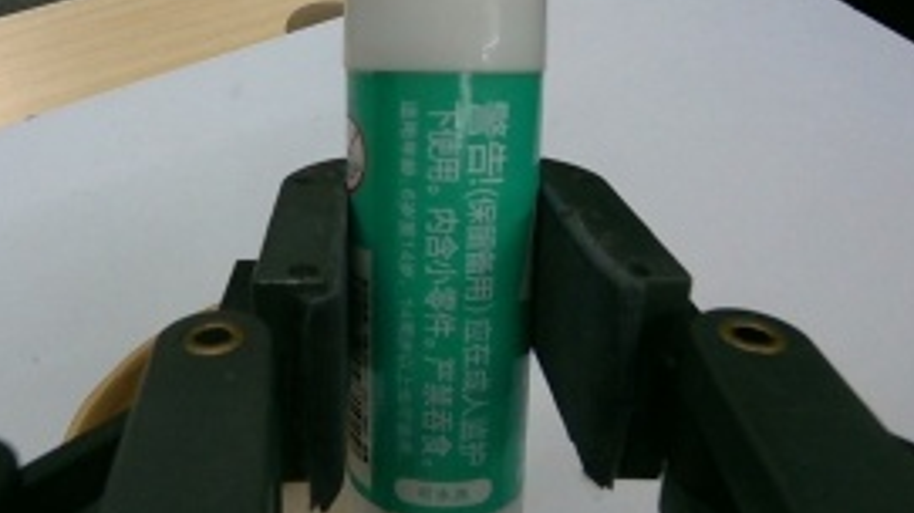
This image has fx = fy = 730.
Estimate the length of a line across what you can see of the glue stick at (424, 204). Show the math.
Actual span ~ 2.1 cm
Endpoints: (352, 204), (534, 204)
Span in the image = 534 - 352 = 182 px
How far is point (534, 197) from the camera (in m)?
0.086
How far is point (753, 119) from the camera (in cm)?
32.9
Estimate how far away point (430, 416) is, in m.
0.083
